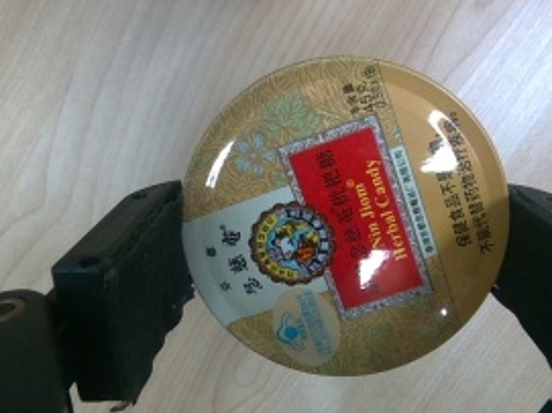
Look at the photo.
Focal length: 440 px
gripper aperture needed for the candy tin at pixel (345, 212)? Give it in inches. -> ~2.6 inches.
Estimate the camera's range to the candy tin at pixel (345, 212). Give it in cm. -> ~8.9 centimetres.
